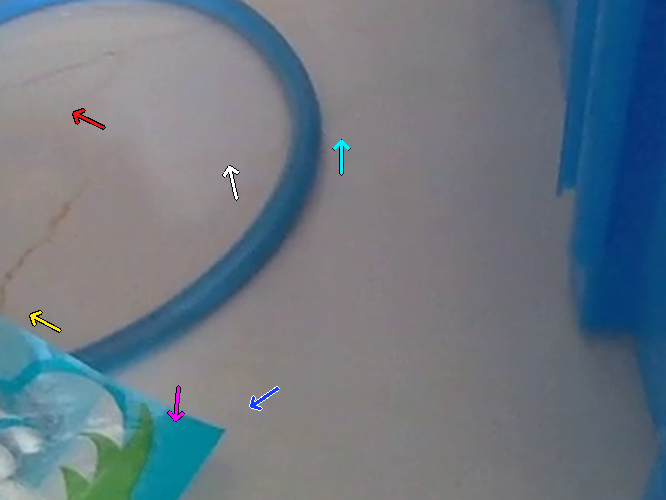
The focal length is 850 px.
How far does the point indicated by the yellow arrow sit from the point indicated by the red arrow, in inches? 3.1
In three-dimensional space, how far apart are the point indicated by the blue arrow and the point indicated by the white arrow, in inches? 3.0
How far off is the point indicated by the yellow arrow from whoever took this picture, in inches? 8.3
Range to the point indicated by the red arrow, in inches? 10.4
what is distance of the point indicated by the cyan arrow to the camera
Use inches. 9.5
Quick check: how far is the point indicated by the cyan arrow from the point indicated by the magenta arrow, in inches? 4.0
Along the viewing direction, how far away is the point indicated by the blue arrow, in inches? 7.5
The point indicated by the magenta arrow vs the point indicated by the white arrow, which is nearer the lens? point indicated by the magenta arrow
